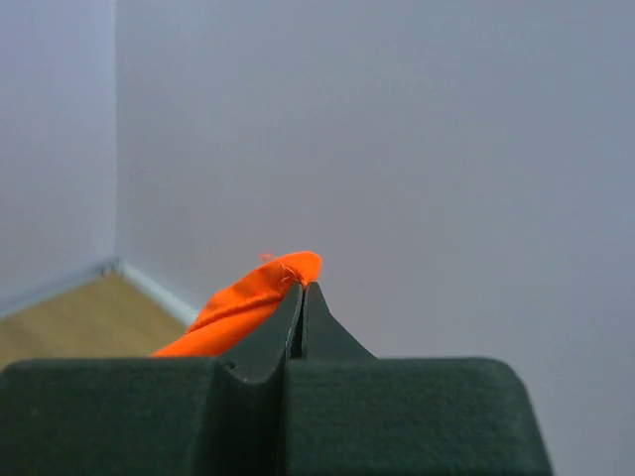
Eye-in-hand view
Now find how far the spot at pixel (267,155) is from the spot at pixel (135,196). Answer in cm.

~42.3 cm

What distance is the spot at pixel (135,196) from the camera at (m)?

~0.917 m

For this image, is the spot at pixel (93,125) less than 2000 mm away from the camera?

yes

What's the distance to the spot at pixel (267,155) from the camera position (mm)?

~674 mm

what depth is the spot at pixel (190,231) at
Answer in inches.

~33.6 in

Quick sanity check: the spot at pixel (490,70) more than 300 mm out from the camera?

yes

